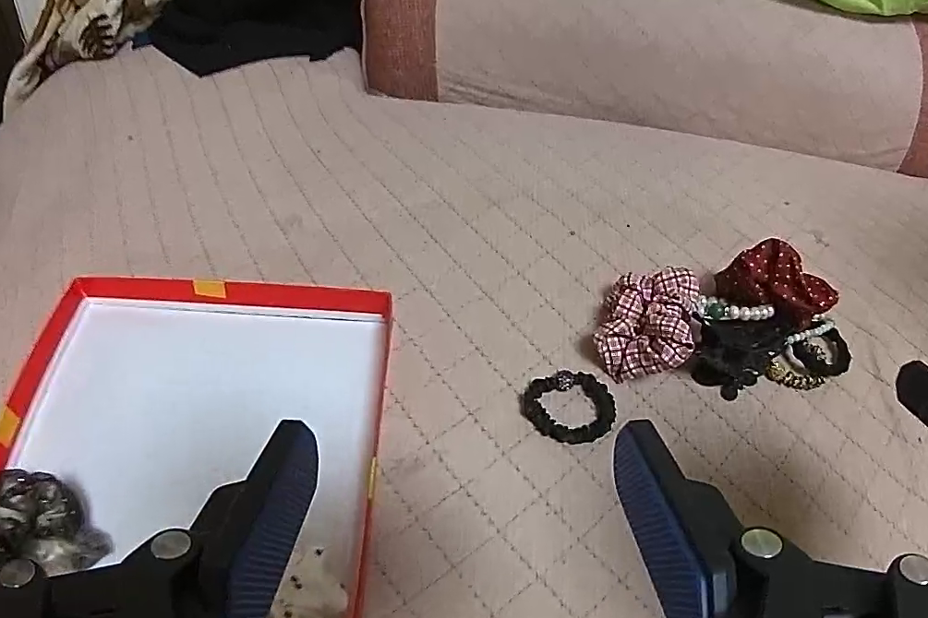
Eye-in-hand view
**Question:** Depth of the red-and-white checked scrunchie at (644, 334) from the viewer?
1: 789 mm 2: 362 mm
**Answer:** 2

**Question:** Do you know how wide the red-and-white checked scrunchie at (644, 334) is?
1: 63 mm 2: 105 mm
**Answer:** 1

